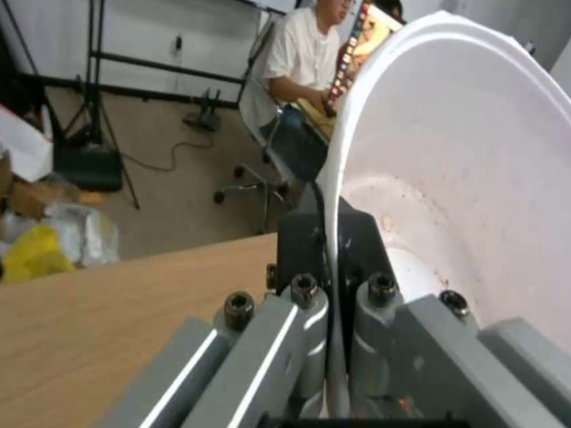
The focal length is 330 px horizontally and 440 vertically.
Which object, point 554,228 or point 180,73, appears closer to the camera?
point 554,228

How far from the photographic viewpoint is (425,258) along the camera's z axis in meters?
0.220

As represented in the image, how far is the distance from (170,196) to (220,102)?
1.204m

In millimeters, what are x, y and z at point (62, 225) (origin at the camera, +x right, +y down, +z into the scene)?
(-948, 36, 1386)

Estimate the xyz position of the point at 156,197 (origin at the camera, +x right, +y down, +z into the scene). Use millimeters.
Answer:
(-793, -75, 2014)

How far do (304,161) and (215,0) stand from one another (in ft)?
4.900

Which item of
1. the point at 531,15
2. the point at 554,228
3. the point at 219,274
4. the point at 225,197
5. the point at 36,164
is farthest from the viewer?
the point at 531,15

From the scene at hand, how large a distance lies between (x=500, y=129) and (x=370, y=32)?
1.128 meters

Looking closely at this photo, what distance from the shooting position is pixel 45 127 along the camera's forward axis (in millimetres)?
1750

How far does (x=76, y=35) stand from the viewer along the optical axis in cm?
226.3

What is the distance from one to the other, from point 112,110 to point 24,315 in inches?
86.79

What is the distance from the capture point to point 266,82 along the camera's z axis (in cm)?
182.9

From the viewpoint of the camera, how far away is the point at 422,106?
0.641ft

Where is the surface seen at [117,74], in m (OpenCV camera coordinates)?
(-1.271, -0.798, 2.460)

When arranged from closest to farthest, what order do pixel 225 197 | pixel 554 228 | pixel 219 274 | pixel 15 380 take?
1. pixel 554 228
2. pixel 15 380
3. pixel 219 274
4. pixel 225 197

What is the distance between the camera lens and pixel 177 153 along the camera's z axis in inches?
94.61

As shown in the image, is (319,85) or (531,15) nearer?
(319,85)

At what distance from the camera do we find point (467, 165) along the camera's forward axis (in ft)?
0.704

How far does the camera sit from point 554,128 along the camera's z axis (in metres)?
0.193

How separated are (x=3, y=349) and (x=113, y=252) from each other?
1125 mm

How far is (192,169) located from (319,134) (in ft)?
3.690

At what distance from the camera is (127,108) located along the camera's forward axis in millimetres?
2496

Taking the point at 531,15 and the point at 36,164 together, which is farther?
the point at 531,15
